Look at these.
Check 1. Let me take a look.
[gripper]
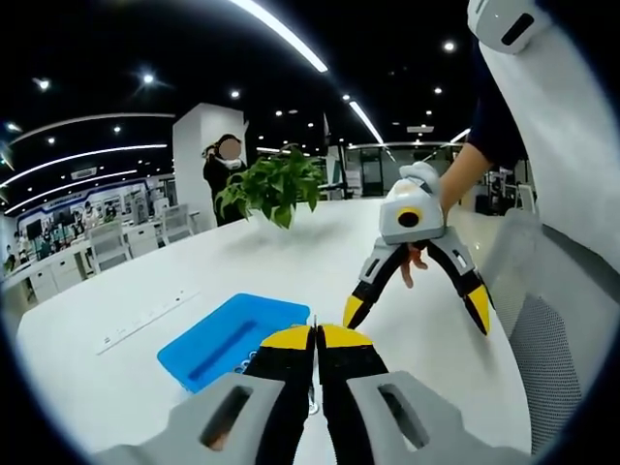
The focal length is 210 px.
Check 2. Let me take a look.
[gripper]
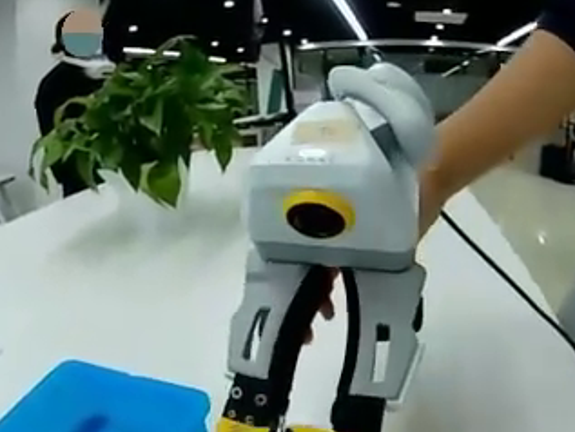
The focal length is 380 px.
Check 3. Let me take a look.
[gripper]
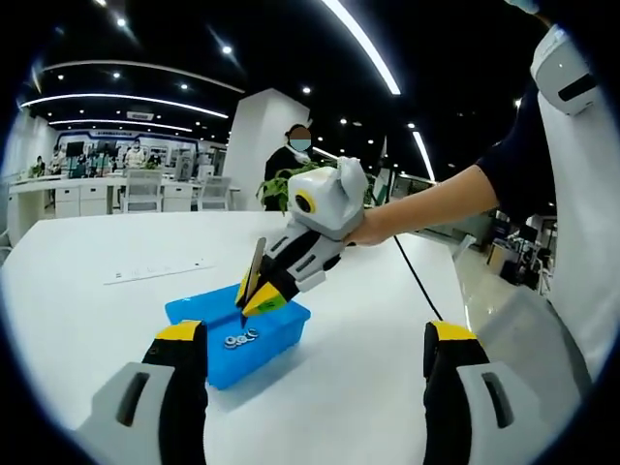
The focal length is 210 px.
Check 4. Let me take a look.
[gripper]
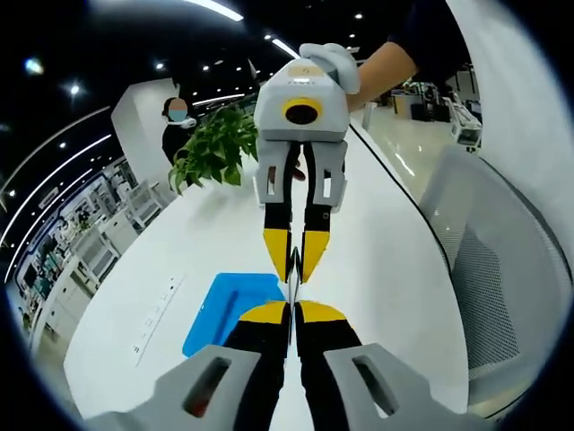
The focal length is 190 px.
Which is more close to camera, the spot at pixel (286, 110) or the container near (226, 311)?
The spot at pixel (286, 110).

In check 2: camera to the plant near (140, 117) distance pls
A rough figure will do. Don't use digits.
Fifty-three centimetres.

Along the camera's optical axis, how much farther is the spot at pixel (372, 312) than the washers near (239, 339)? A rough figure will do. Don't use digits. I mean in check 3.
Fifteen centimetres.

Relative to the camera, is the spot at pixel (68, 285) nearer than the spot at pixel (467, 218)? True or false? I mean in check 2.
True.

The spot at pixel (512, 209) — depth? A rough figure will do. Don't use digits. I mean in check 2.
Three hundred fifty-four centimetres.

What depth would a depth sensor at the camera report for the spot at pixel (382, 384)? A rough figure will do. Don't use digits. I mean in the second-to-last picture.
Twenty centimetres.

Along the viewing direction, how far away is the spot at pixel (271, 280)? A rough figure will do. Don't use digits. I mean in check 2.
Eighteen centimetres.

